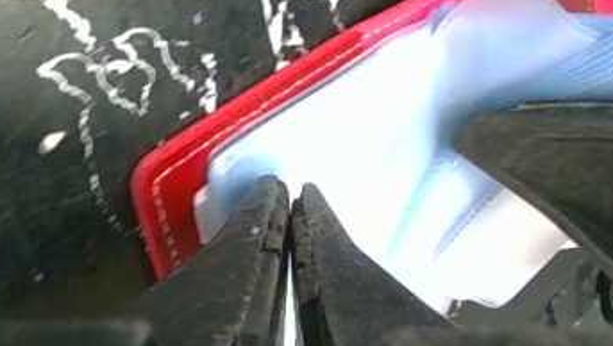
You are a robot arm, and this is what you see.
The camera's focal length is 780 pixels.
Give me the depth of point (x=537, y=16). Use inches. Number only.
7.0
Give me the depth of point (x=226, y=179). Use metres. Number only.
0.142
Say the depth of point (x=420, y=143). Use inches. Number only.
7.1
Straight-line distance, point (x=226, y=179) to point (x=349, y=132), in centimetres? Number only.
3.3
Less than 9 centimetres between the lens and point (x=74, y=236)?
no
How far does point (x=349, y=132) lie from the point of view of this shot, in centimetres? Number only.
16.3
